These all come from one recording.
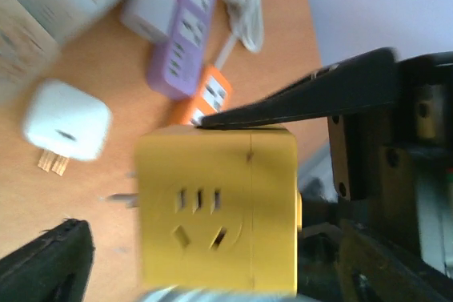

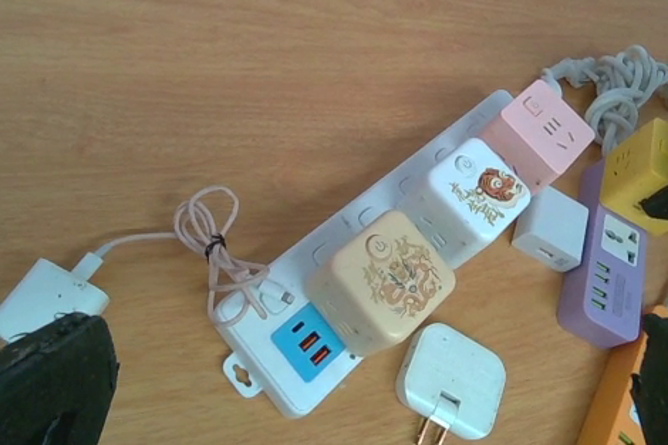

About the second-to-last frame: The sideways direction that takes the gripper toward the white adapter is left.
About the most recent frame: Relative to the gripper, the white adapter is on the right.
